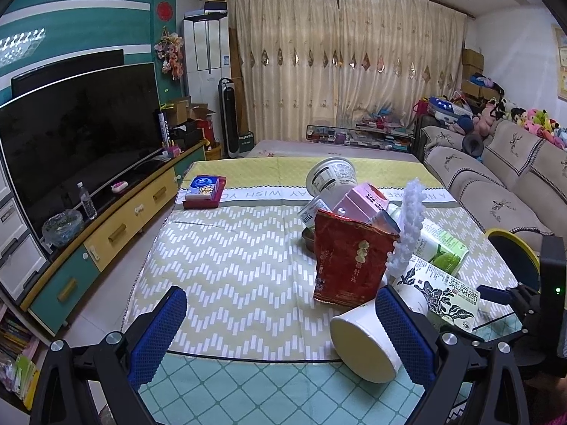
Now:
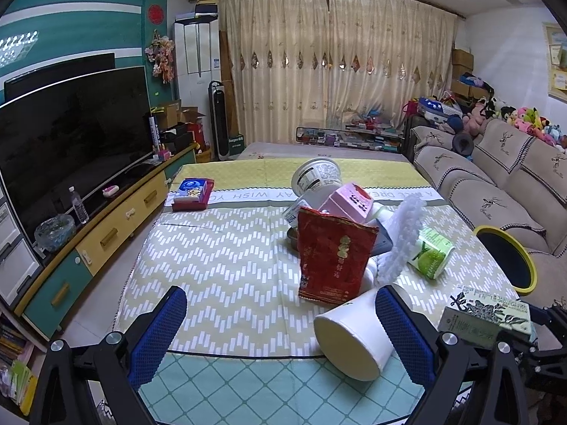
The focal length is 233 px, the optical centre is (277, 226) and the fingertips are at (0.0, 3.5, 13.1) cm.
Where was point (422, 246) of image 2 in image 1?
[438, 249]
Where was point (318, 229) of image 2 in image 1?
[335, 232]
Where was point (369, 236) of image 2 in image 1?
[388, 242]
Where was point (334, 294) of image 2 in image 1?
[351, 298]
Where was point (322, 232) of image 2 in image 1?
[339, 236]
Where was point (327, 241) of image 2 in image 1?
[345, 245]
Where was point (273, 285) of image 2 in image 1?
[288, 287]
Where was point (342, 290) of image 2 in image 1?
[358, 294]
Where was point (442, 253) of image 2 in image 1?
[457, 257]
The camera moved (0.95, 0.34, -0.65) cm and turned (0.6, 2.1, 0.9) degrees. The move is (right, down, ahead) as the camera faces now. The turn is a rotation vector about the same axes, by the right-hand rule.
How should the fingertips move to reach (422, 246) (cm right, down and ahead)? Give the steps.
In image 1: (438, 249)
Lens distortion: too large to triangulate
Depth: about 28.1 cm
Right of the camera: about 20.4 cm
Down from the camera: about 2.9 cm
From the fingertips = (right, down, depth) - fingertips = (20.4, 2.9, 28.1) - (0.0, 3.5, 13.1) = (20.4, -0.6, 15.0) cm
If I closed now, would that point be between the fingertips? no
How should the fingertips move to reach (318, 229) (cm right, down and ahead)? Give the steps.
In image 1: (335, 232)
Lens distortion: too large to triangulate
Depth: about 23.4 cm
Right of the camera = (x - centre x) * depth / focal length = (318 - 277) * 23.4 / 233 = 4.1 cm
Down from the camera = (y - centre y) * depth / focal length = (229 - 226) * 23.4 / 233 = 0.3 cm
From the fingertips = (right, down, depth) - fingertips = (4.1, 0.3, 23.4) - (0.0, 3.5, 13.1) = (4.1, -3.2, 10.3) cm
If I closed now, would that point be between the fingertips? no
